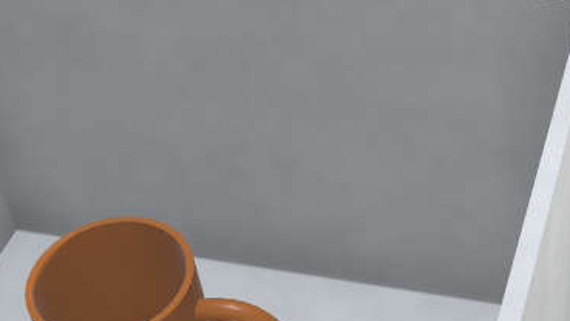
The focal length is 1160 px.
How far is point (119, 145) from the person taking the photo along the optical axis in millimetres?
549

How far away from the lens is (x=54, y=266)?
1.549 ft

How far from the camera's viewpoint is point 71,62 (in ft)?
1.710

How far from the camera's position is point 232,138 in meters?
0.520

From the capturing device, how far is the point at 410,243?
52.9 cm

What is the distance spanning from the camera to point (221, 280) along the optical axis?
0.569 meters

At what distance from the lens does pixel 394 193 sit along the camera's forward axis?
0.511m
